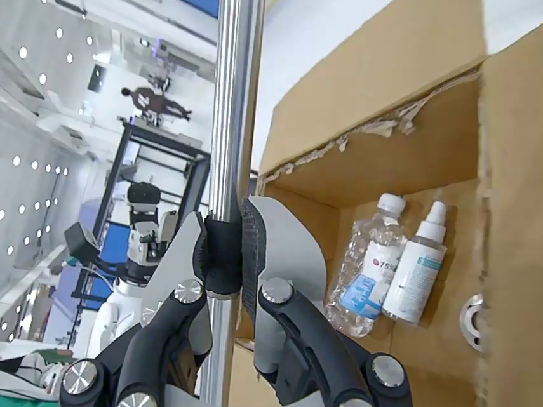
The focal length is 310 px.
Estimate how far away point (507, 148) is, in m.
0.160
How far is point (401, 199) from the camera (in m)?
0.375
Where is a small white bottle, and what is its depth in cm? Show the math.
Position in the image: (423, 254)
Endpoints: (398, 318), (443, 203)
Apparent size = √((443 - 398)² + (318 - 203)²) = 123 px
Actual size ≈ 13.2 cm
Distance = focal length × actual size / apparent size = 310 × 13.2 / 123 = 33.3 cm
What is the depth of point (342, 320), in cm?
37.3
